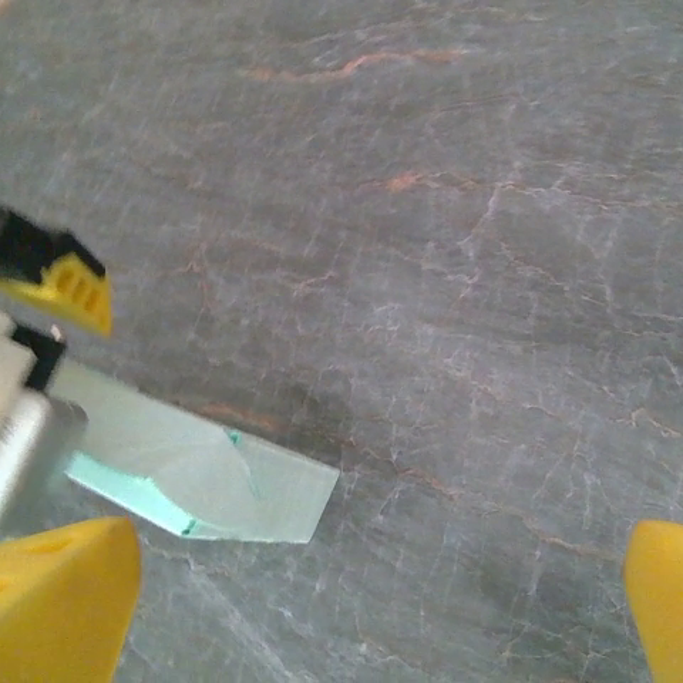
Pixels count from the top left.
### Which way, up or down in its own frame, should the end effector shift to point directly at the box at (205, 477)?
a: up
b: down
b

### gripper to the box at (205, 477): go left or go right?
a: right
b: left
b

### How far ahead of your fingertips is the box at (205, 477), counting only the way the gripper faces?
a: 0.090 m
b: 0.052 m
a

